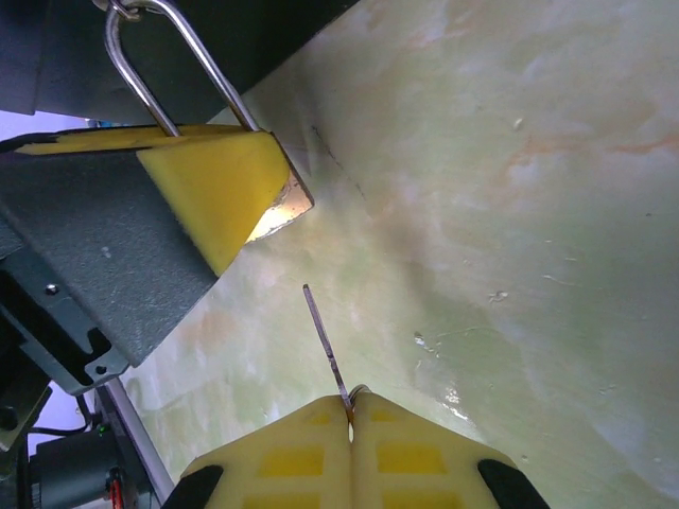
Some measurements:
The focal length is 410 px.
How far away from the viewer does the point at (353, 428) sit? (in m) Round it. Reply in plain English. In camera coordinates, the point at (353, 428) has a depth of 0.07 m.
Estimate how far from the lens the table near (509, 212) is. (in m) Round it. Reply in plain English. Relative to the camera, the table near (509, 212) sits at a depth of 0.09 m.
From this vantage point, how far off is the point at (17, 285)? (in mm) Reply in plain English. The z-distance from the camera to the point at (17, 285) is 99 mm.
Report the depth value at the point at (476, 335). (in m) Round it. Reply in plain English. The range from the camera to the point at (476, 335) is 0.09 m.
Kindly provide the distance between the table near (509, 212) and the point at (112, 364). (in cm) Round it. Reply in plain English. The direct distance between the table near (509, 212) and the point at (112, 364) works out to 11 cm.
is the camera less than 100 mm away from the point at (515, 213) Yes.
